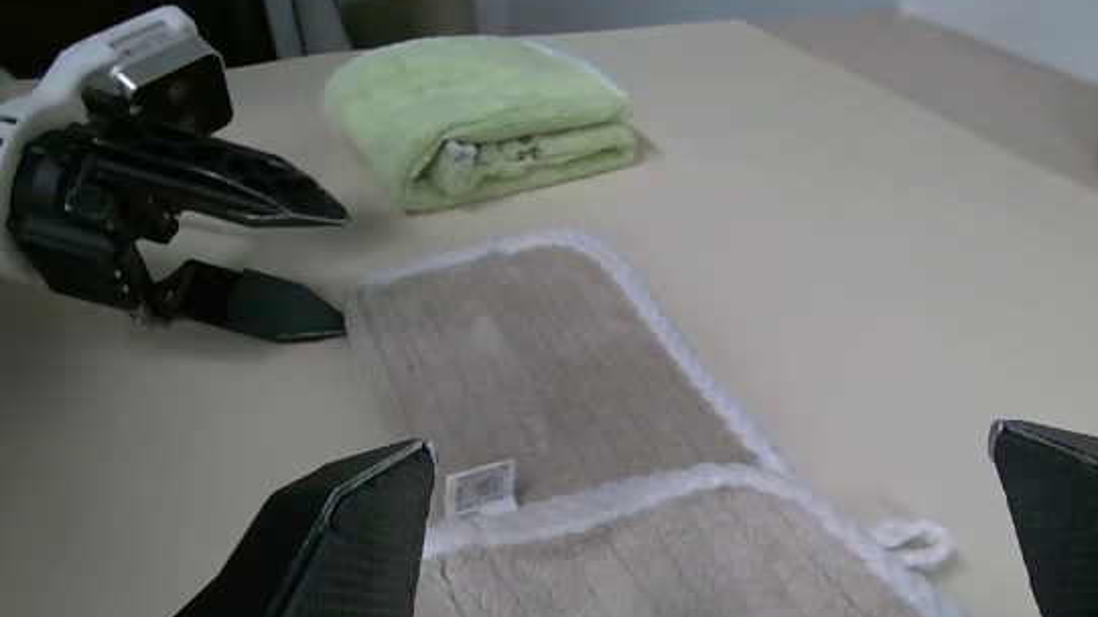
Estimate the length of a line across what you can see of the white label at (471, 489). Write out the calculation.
Real size ≈ 2.3 cm
Endpoints: (446, 492), (515, 486)
Size in the image = √((515 − 446)² + (492 − 486)²) = 69 px
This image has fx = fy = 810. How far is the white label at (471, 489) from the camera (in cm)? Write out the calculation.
Depth = focal length × real size ÷ size in the image = 810 × 2.3 ÷ 69 = 27.0 cm
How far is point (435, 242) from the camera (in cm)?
40.7
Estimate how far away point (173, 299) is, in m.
0.316
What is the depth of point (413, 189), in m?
0.415
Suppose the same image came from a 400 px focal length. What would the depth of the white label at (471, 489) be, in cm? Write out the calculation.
Depth = focal length × real size ÷ size in the image = 400 × 2.3 ÷ 69 = 13.3 cm
